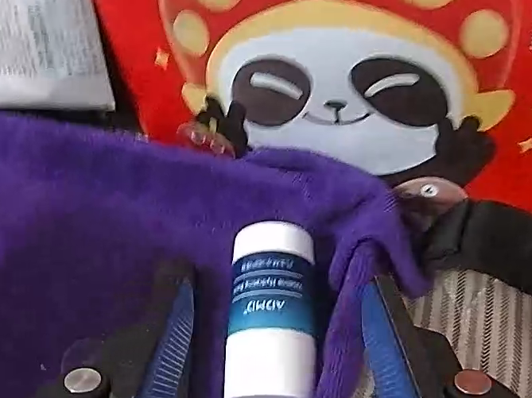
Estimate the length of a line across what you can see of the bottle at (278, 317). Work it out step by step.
Real size: about 3.4 cm
Endpoints: (227, 315), (316, 319)
Size in pixels = sqrt((316 - 227)^2 + (319 - 315)^2) = 89 px
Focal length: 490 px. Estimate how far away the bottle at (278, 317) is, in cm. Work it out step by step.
Depth = focal length * real size / size in pixels = 490 * 3.4 / 89 = 18.7 cm
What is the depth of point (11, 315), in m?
0.214
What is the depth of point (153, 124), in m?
0.255
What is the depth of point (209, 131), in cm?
23.9
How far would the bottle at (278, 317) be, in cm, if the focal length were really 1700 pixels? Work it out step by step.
Depth = focal length * real size / size in pixels = 1700 * 3.4 / 89 = 64.9 cm
